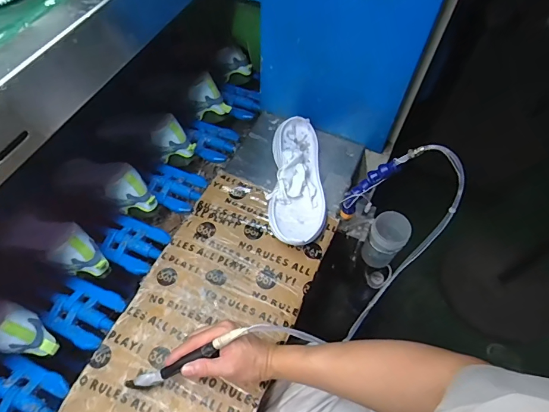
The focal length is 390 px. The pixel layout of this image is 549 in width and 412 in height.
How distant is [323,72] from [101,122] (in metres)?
0.477

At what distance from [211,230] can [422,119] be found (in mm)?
1189

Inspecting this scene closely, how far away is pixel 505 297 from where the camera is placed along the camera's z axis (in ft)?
5.102

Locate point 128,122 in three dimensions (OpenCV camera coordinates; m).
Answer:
(-0.321, -0.182, 0.847)

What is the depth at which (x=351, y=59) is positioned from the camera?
0.695m

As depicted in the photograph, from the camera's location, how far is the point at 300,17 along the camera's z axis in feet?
2.163

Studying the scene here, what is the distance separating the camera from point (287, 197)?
70.3 cm

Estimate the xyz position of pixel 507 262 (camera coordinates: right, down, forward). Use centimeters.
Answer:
(87.6, 21.1, 148.2)

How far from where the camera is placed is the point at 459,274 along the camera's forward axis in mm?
1602

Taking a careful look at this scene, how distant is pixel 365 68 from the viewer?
69.4 cm

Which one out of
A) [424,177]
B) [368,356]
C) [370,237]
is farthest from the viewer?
[424,177]

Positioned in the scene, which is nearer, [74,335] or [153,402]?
[153,402]

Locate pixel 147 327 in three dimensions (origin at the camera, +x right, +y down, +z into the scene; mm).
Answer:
(-192, 184, 588)

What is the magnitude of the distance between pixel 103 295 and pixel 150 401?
0.689ft

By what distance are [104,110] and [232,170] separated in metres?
0.309

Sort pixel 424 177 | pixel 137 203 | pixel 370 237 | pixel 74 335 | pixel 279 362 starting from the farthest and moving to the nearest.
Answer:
1. pixel 424 177
2. pixel 370 237
3. pixel 137 203
4. pixel 74 335
5. pixel 279 362

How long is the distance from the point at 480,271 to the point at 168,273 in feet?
4.462

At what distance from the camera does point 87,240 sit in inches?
24.57

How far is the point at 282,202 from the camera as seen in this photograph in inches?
27.63

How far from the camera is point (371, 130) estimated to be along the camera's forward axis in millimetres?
793

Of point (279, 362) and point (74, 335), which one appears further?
point (74, 335)

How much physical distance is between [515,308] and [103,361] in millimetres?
1578

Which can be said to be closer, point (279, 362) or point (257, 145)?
point (279, 362)
